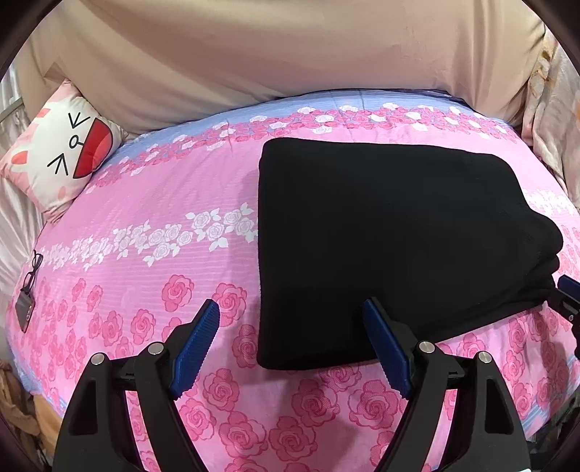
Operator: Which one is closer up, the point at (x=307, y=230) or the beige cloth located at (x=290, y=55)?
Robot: The point at (x=307, y=230).
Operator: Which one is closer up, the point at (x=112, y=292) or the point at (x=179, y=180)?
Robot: The point at (x=112, y=292).
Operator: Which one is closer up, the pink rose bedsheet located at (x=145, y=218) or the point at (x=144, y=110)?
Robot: The pink rose bedsheet located at (x=145, y=218).
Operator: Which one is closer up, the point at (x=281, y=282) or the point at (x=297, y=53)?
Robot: The point at (x=281, y=282).
